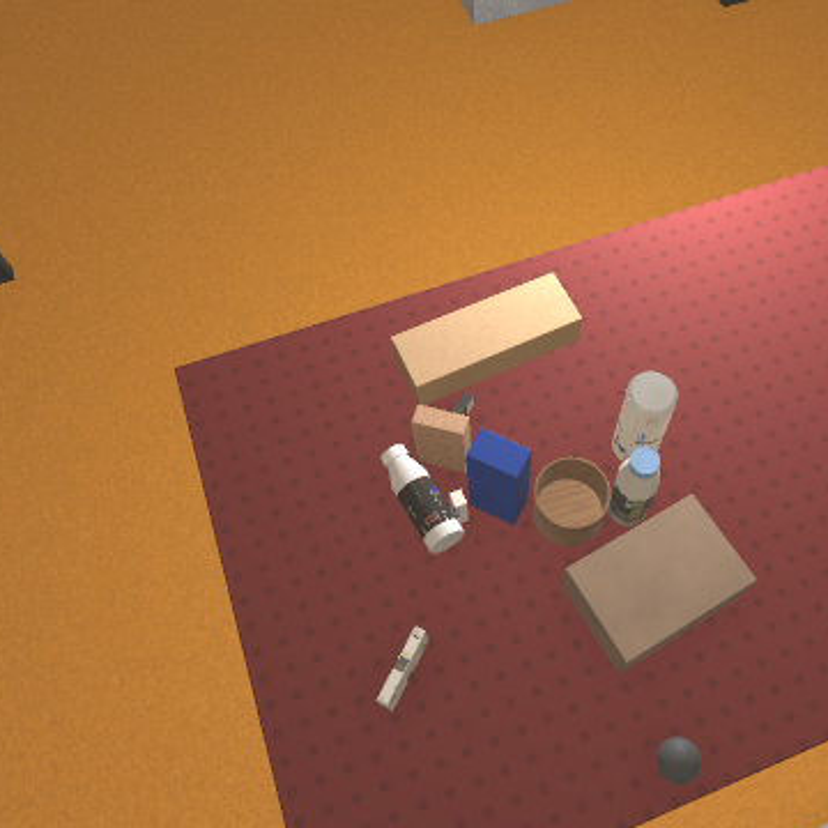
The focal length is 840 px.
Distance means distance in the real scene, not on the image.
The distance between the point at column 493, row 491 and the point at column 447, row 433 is 3.1in.
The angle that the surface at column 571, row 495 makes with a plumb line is 89 degrees.
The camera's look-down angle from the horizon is 62 degrees.
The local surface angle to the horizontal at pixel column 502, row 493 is 90 degrees.
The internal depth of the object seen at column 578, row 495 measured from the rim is 2.2in.
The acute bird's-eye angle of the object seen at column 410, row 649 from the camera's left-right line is 62 degrees.
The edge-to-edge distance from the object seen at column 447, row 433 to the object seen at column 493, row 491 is 0.8in.
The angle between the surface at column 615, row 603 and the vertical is 90 degrees.
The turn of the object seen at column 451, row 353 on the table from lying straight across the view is 23 degrees.
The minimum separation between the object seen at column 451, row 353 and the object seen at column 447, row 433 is 2.0in.
